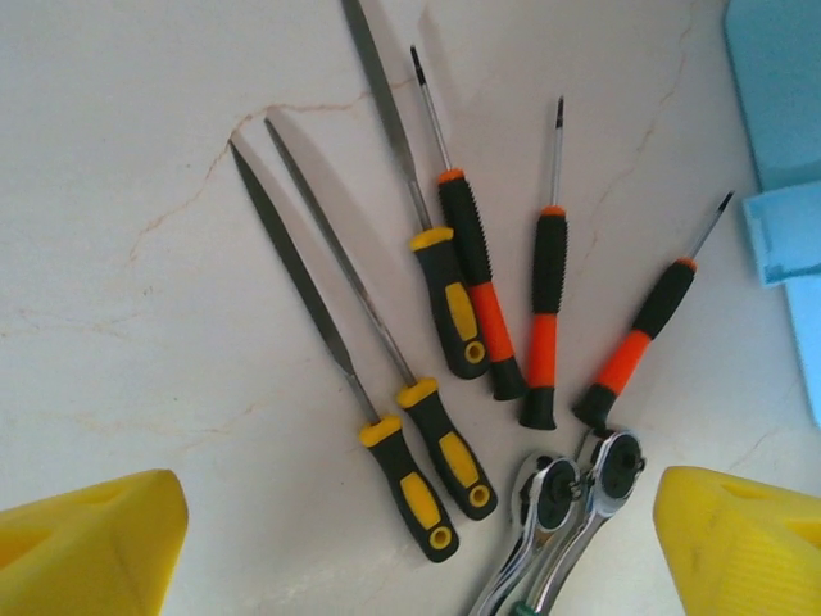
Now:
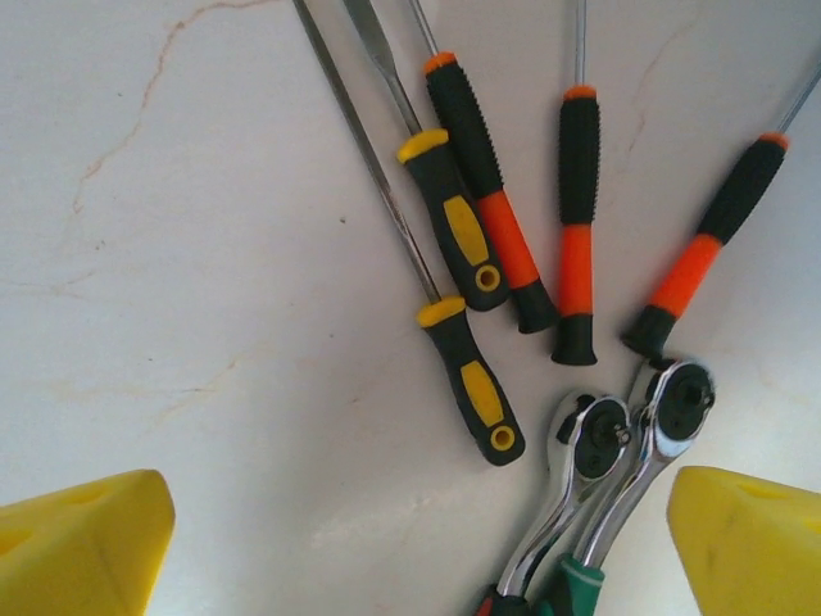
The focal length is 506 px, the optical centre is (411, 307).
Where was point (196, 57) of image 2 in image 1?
[257, 145]
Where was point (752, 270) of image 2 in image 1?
[670, 361]
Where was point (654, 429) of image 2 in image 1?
[598, 488]
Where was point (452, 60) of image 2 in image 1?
[461, 175]
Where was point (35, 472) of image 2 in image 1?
hidden
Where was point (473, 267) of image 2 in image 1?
[464, 342]
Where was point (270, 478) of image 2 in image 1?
[269, 518]
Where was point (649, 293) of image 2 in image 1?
[595, 374]
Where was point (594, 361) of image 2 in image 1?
[554, 427]
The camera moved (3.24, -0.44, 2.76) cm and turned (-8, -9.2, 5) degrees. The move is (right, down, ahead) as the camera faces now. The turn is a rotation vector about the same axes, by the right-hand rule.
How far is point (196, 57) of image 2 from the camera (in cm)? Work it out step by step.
In image 1: (257, 145)
Lens distortion: small
Without the rotation = (257, 145) rotated by (8, 9.2, -5) degrees = (320, 82)
Parallax in x = 320 - 196 = 124 px
Pixels from centre = 320 - 411 = -91 px
Depth = (focal length × move right - pixels from centre × move ahead) / parallax = (506 × 3.24 - (-91) × 2.76) / 124 = (1639.44 - (-251.16)) / 124 = 1890.6 / 124 = 15.2 cm
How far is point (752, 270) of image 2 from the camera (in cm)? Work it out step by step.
In image 1: (670, 361)
Lens distortion: small
Without the rotation = (670, 361) rotated by (8, 9.2, -5) degrees = (783, 263)
Parallax in x = 783 - 752 = 31 px
Pixels from centre = 783 - 411 = 372 px
Depth = (focal length × move right - pixels from centre × move ahead) / parallax = (506 × 3.24 - 372 × 2.76) / 31 = (1639.44 - 1026.72) / 31 = 612.72 / 31 = 19.8 cm
